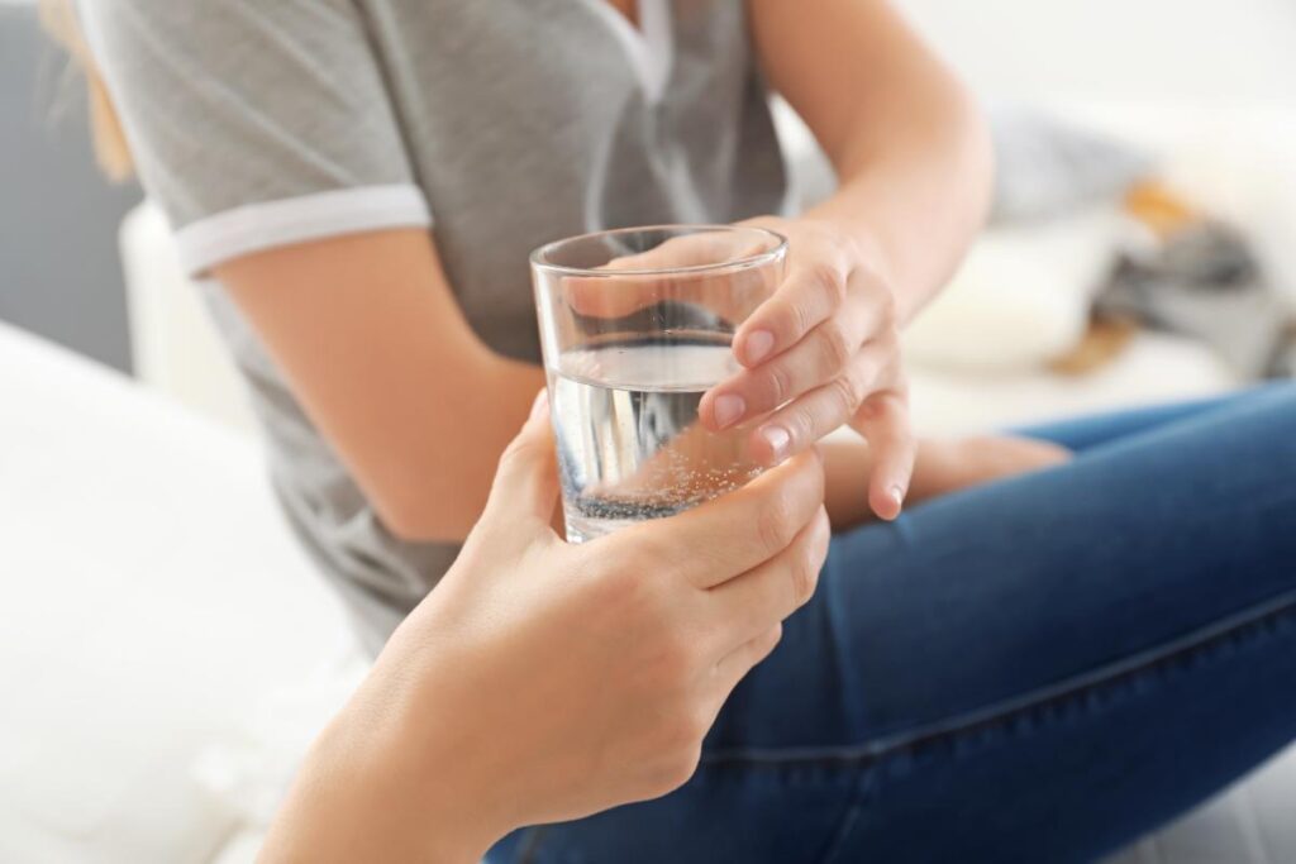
camera to the glass rim seen at 665,271 distance pls Answer: About 51.5 cm
camera to the clear glass tumbler seen at 646,363 distance pls Answer: About 53.1 cm
camera to point 1290,640 distance pls Answer: About 72.0 cm
camera to point 1219,567 distance pls Answer: About 71.2 cm
camera to point 394,256 distance pls Answer: About 69.2 cm
camera to point 432,650 distance pls Answer: About 53.5 cm
